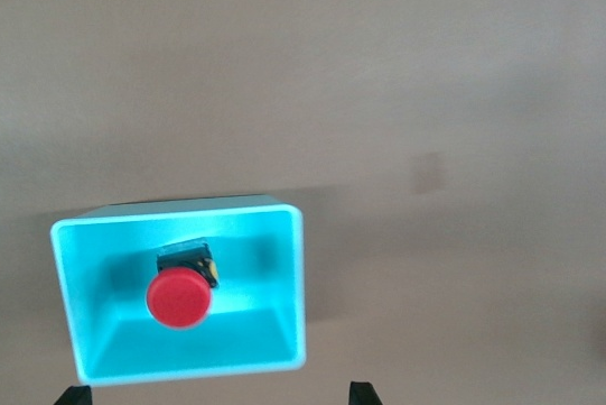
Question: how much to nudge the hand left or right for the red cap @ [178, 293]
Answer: 32 millimeters left

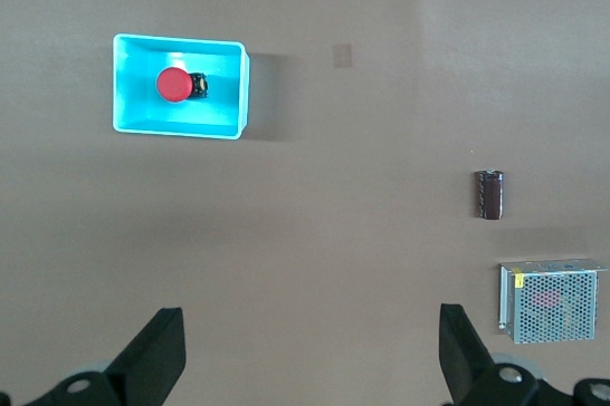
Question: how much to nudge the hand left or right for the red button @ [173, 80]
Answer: 174 millimeters left

